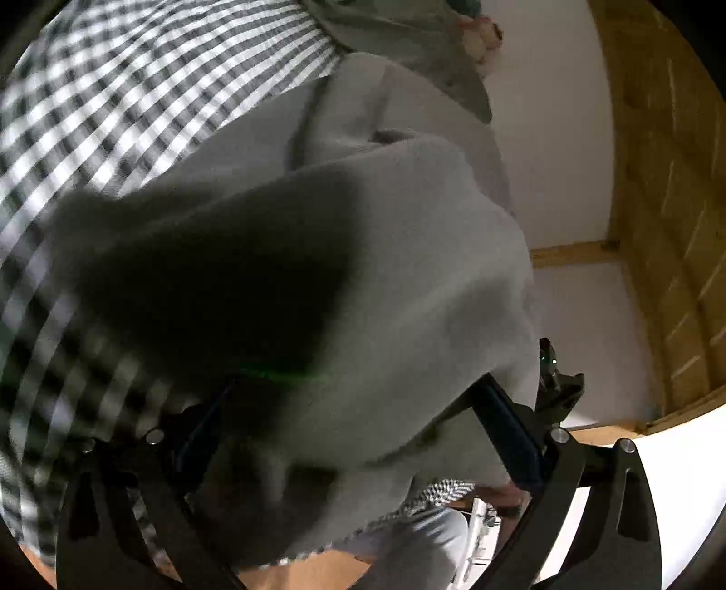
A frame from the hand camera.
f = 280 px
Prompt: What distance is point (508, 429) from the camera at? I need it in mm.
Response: 79

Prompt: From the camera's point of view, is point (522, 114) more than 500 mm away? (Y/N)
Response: Y

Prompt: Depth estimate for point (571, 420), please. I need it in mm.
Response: 966

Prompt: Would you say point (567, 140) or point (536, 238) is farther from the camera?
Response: point (536, 238)

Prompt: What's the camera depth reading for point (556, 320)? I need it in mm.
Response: 1263

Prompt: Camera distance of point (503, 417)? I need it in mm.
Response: 83

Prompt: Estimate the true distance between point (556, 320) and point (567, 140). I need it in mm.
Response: 940

